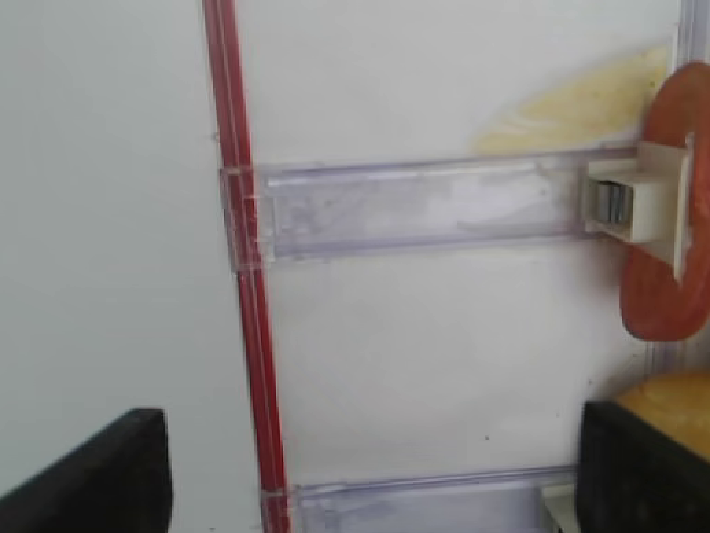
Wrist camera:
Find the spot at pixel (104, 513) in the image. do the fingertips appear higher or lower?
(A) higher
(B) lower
A
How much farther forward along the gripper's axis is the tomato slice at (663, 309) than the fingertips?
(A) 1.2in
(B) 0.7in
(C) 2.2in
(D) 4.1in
D
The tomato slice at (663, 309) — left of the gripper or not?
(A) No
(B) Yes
A
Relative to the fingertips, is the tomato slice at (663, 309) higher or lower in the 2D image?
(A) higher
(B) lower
A
